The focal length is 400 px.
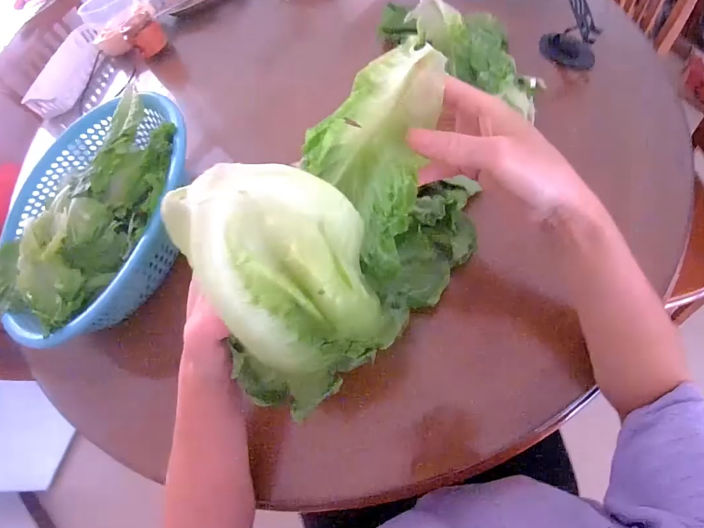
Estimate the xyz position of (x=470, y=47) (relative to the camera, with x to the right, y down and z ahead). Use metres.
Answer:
(0.137, -0.249, 0.396)

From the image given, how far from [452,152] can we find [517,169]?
4.0cm

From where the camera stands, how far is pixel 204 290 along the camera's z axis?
0.510 feet

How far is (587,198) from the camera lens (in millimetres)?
227

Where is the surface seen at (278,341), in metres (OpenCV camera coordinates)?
(-0.034, 0.036, 0.183)

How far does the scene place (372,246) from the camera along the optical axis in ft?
0.821

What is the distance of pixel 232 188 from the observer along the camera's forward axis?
0.508 ft

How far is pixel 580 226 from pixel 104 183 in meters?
0.431

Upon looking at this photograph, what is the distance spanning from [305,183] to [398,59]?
0.394ft

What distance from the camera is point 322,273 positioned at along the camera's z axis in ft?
0.555

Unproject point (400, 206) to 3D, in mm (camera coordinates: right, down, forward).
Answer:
(32, -39, 268)

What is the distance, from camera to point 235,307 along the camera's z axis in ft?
0.534

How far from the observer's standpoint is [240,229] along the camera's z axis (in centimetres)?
15.4

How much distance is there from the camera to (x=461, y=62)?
39.2 cm

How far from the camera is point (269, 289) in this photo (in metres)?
0.165
